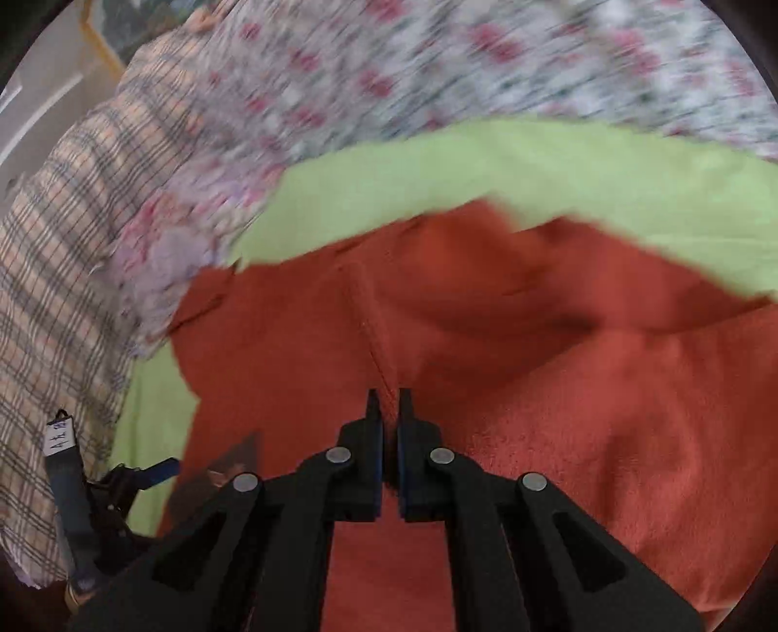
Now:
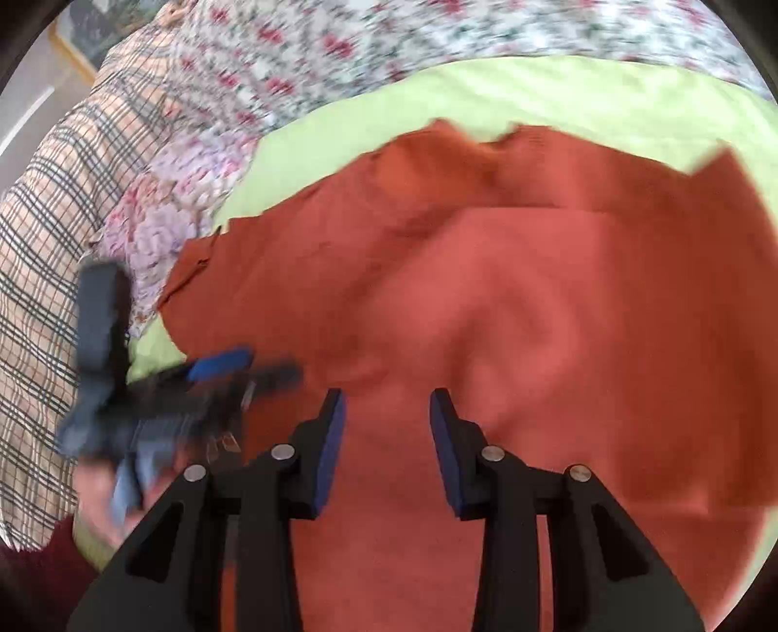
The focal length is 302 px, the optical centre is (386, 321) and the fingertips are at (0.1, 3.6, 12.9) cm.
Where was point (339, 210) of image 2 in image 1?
[368, 280]
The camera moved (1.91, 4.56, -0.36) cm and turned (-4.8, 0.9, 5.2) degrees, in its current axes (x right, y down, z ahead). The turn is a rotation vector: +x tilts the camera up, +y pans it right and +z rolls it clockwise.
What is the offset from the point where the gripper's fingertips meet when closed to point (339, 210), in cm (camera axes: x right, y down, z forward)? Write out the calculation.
Match in image 1: (368, 280)
Lens distortion: too large to triangulate
Depth by eye ≈ 24.8 cm
Right of the camera ≈ -4.1 cm
Down from the camera ≈ -9.7 cm
Offset = (right, down, depth) - fingertips = (-4.1, -9.7, 24.8) - (0.1, 3.6, 12.9) = (-4.2, -13.3, 11.9) cm
Is that point where the fingertips would close? no
